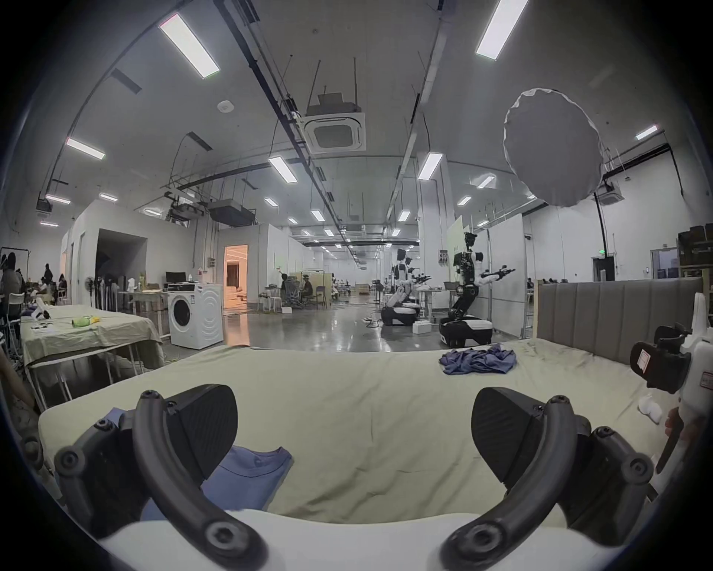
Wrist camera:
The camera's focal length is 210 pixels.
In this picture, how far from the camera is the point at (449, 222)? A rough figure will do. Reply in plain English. The point at (449, 222) lies at roughly 6.1 meters from the camera.
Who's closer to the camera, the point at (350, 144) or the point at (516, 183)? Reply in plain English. Of the point at (350, 144) and the point at (516, 183), the shallower in depth is the point at (350, 144).
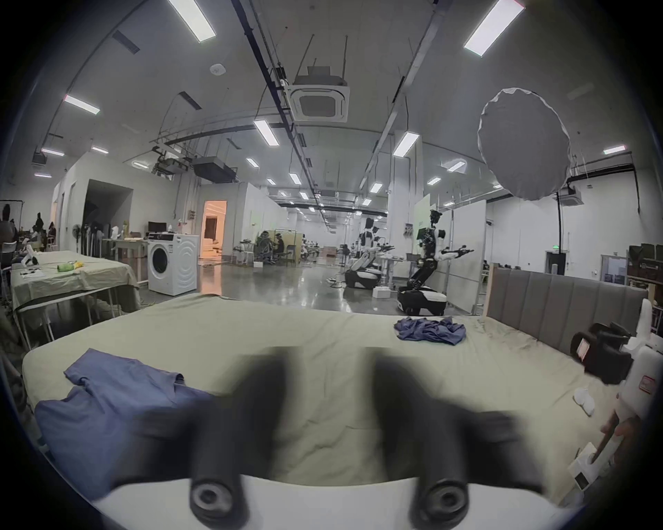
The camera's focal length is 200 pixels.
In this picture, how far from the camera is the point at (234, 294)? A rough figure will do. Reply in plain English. The point at (234, 294) lies at roughly 2.9 meters from the camera.
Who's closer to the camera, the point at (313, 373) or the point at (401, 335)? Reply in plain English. Of the point at (313, 373) and the point at (401, 335), the shallower in depth is the point at (313, 373).
